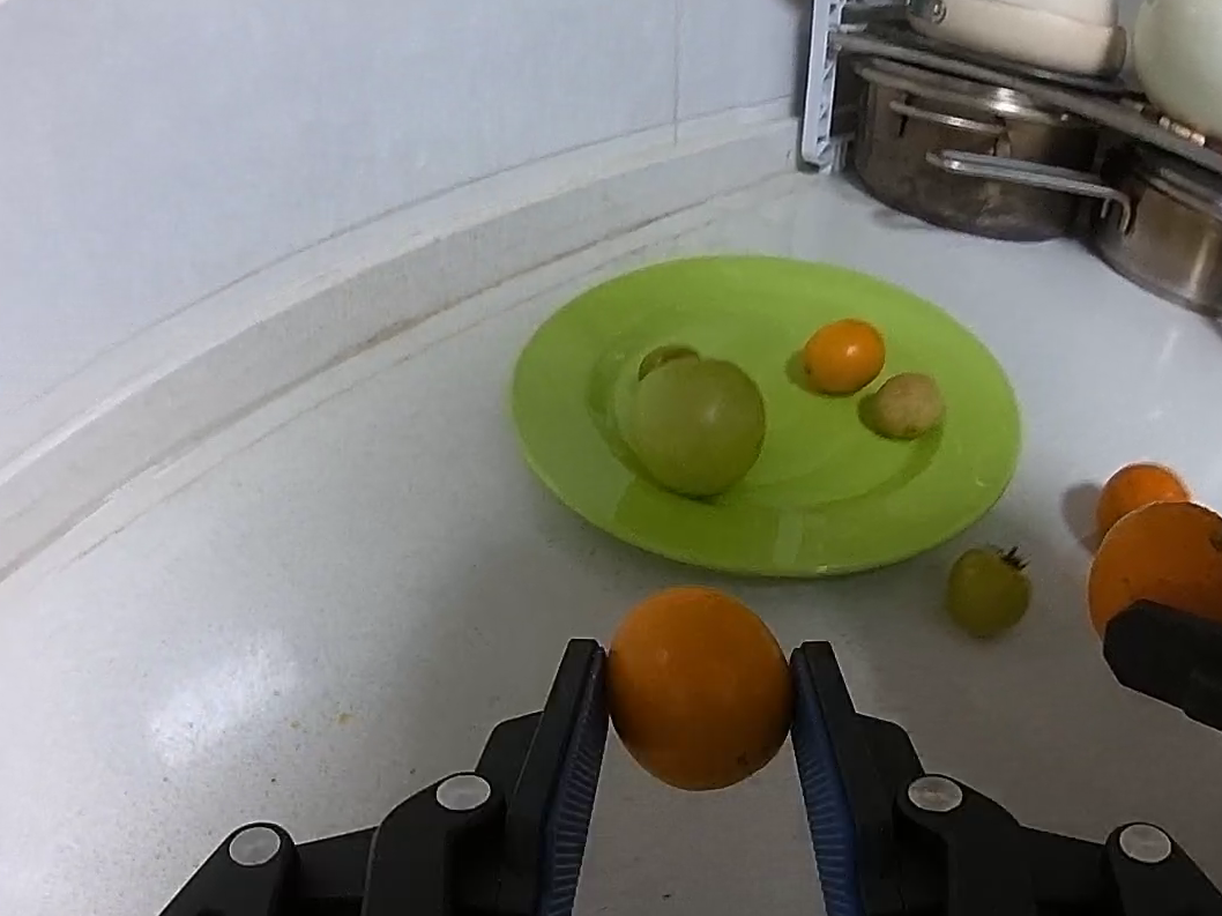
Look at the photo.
Query: Could the gripper sweep through the whole left half of the photo and hit the small brownish fruit at (900, 402)?
Result: No
Query: Scanning sideways across the image, starting from which edge, left or right, would the small orange fruit at (842, 356) turn up later?
Result: Left
Query: Suppose the image is rotated 180 degrees. Which of the big green fruit at (698, 425) or the small green tomato at (986, 587) would end up nearer the top edge?
Result: The small green tomato
Query: Sweeping across the image from its left edge, which of the big green fruit at (698, 425) or the small brownish fruit at (900, 402) would the gripper draw level with first?
Result: The big green fruit
